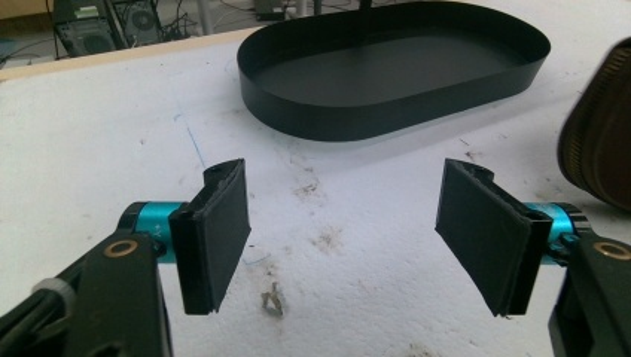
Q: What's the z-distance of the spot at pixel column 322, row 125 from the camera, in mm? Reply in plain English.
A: 225 millimetres from the camera.
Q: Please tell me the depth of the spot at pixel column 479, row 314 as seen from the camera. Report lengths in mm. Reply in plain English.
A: Approximately 151 millimetres.
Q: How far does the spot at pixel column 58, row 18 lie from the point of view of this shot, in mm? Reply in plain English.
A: The spot at pixel column 58, row 18 sits about 1078 millimetres away.
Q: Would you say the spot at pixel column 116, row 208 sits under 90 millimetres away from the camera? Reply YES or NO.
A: NO
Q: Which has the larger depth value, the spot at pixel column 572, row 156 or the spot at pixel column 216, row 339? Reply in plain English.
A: That would be the spot at pixel column 572, row 156.
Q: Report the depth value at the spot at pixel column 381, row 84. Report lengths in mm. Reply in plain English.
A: I'd say 292 millimetres.
